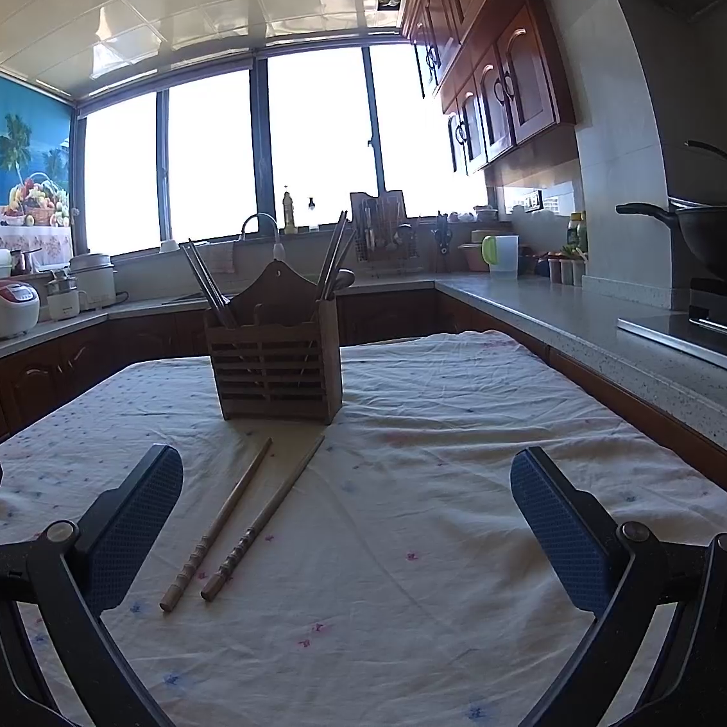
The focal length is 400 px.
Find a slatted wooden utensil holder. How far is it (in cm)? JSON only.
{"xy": [276, 366], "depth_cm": 44.0}
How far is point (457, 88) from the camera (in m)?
1.52
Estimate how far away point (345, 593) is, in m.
0.19
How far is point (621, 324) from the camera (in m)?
0.48
